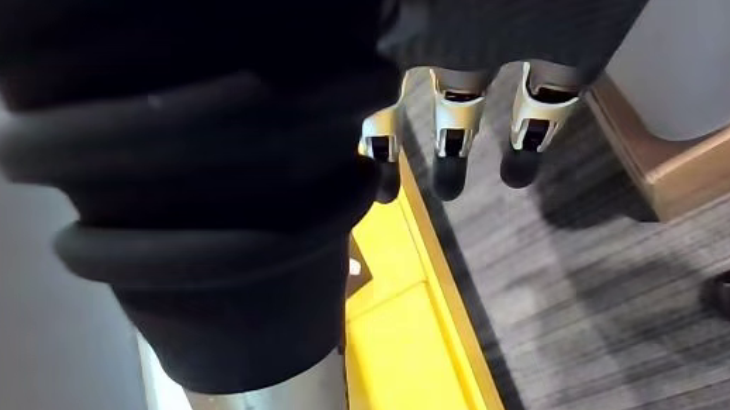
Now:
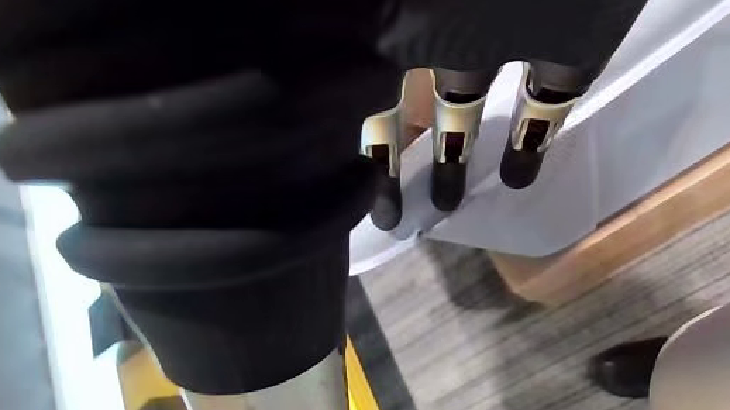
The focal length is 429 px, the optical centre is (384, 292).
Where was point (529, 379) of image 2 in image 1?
[627, 303]
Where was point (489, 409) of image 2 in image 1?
[577, 333]
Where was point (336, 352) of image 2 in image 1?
on the gripper
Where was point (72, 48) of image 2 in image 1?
on the gripper
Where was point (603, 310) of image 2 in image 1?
[727, 229]
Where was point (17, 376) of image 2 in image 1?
hidden
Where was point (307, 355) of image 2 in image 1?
on the gripper
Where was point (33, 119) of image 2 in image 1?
on the gripper
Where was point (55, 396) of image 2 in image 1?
hidden
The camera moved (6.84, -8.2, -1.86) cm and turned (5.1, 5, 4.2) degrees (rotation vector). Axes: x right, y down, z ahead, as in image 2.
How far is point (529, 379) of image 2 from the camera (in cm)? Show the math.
In image 1: (627, 303)
Lens distortion: small
With the camera's turn undone = (627, 303) rotated by (-5.1, -5, -4.2) degrees = (582, 324)
Shift in y = 324 - 379 = -55 px
Pixels from centre = 324 - 292 = 32 px
Depth = (focal length * move down - pixels from centre * move ahead) / shift = (429 * (-8.2) - 32 * (-1.86)) / (-55) = (-3517.8 - (-59.52)) / (-55) = -3458.28 / (-55) = 62.9 cm
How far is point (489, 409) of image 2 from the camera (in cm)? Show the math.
In image 1: (577, 333)
Lens distortion: small
With the camera's turn undone = (577, 333) rotated by (-5.1, -5, -4.2) degrees = (539, 357)
Shift in y = 357 - 409 = -52 px
Pixels from centre = 357 - 292 = 65 px
Depth = (focal length * move down - pixels from centre * move ahead) / shift = (429 * (-8.2) - 65 * (-1.86)) / (-52) = (-3517.8 - (-120.9)) / (-52) = -3396.9 / (-52) = 65.3 cm
